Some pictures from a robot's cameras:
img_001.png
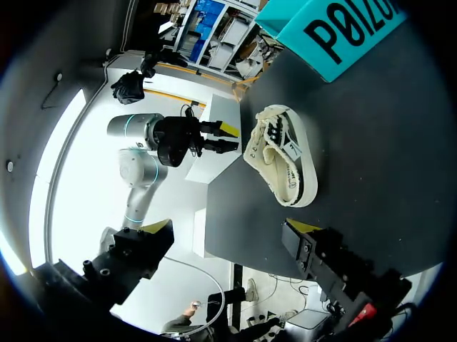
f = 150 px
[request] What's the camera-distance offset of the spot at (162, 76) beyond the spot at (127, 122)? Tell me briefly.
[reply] Depth difference is 1509 mm.
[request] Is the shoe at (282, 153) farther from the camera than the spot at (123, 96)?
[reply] no
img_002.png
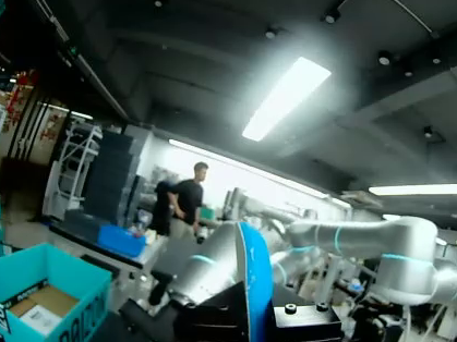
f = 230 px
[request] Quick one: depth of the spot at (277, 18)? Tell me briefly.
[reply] Its depth is about 2018 mm.
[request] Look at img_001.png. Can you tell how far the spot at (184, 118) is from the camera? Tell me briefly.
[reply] The spot at (184, 118) sits about 298 mm away.
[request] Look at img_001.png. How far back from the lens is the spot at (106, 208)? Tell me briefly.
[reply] It's 1181 mm away.
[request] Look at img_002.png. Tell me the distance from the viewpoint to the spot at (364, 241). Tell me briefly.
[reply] 439 mm, roughly.
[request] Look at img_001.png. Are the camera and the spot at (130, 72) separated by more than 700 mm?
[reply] yes
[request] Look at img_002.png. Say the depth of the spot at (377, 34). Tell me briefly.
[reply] Depth: 1603 mm.
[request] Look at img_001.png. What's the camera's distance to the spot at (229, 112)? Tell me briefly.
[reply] 616 mm, roughly.
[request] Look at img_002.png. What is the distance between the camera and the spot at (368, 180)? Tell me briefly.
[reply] Close to 4556 mm.
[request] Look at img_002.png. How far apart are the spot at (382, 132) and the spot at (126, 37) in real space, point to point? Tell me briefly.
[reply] Roughly 3994 mm in a straight line.
